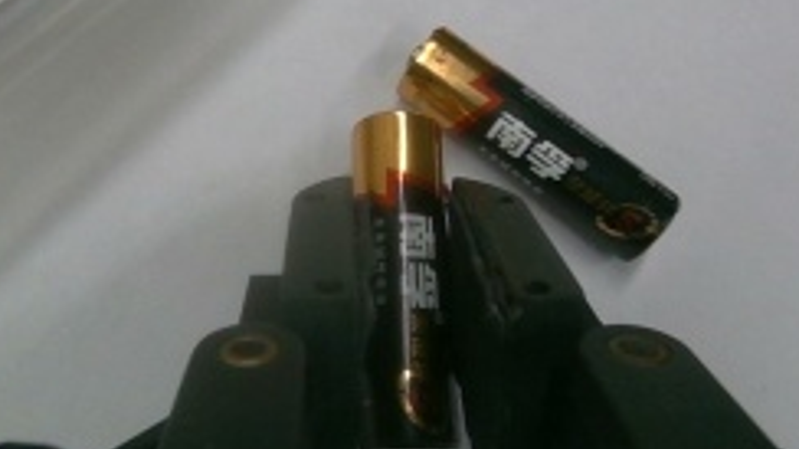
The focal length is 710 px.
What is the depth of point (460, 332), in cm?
8.8
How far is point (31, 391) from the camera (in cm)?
10.5
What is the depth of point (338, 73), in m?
0.131
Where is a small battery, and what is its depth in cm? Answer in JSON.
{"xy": [617, 204], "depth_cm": 11.3}
